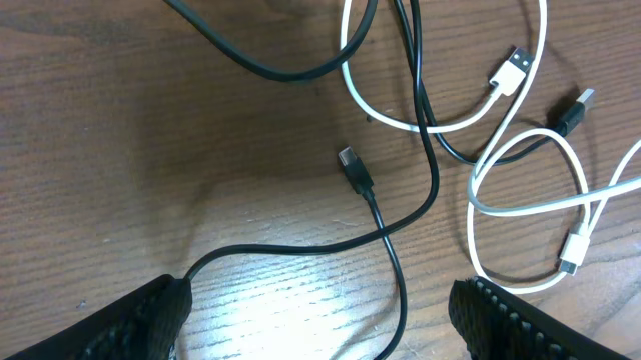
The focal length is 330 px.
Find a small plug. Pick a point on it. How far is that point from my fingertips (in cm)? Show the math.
Where the fingertips would meet: at (319, 295), depth ≈ 9.5 cm
Small plug: at (357, 174), depth ≈ 15.9 cm
Ahead = object depth − fingertip depth = 15.9 − 9.5 = 6.4 cm
Right of the fingertips ≈ 1.8 cm
Down from the fingertips ≈ -3.7 cm
Total distance = √(ahead² + right² + down²) = √(6.4² + 1.8² + (-3.7)²) = 7.6 cm
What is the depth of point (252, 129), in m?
0.153
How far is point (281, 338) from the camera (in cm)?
16.0
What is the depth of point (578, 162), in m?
0.193
